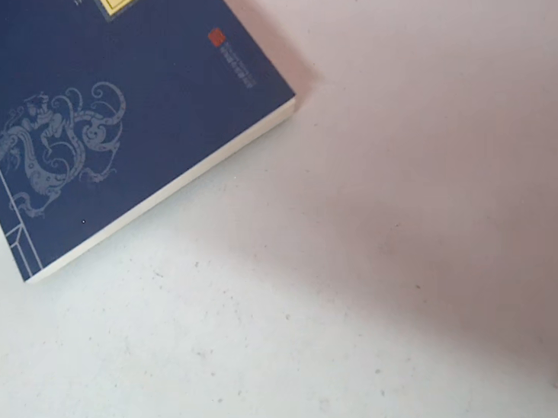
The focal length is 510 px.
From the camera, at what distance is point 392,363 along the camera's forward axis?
0.672 ft

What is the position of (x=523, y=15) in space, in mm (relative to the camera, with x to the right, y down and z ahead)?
(91, -73, 234)

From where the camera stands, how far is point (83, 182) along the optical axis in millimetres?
211

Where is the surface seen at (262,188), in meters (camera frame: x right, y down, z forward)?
(-0.009, -0.008, 0.221)

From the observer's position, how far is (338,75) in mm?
231

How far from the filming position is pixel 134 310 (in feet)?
0.691

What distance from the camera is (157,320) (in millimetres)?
209

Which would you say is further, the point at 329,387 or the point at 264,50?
the point at 264,50

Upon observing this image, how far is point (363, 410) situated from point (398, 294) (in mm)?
41

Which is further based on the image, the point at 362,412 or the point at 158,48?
the point at 158,48

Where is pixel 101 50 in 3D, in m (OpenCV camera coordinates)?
(-0.082, -0.069, 0.224)

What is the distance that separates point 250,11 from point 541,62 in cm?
11.6

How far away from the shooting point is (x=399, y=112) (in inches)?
8.91

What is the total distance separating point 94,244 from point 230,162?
2.67 inches

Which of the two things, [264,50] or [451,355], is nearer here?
[451,355]

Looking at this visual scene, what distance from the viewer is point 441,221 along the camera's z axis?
0.708 feet

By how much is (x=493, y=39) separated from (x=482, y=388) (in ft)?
0.408

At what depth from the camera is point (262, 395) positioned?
7.96 inches

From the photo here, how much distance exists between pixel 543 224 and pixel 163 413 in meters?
0.152

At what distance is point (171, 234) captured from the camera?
218 mm

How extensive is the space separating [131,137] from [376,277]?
11.1cm
